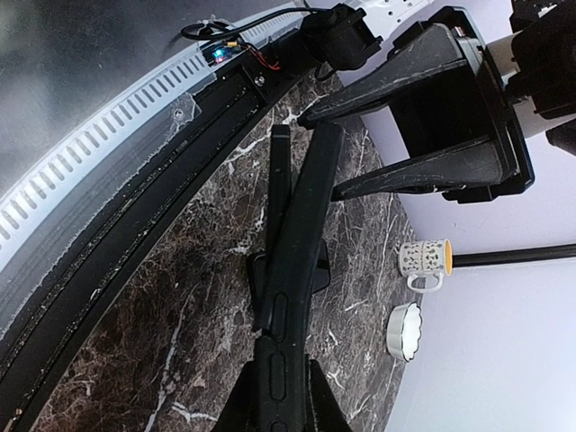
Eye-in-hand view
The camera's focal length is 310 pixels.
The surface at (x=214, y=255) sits 32 cm from the camera.
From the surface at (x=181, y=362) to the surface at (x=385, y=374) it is 52 cm.
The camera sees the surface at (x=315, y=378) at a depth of 7 cm.
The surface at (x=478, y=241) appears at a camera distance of 80 cm.
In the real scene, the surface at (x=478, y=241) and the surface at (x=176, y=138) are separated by 88 cm, point to point.
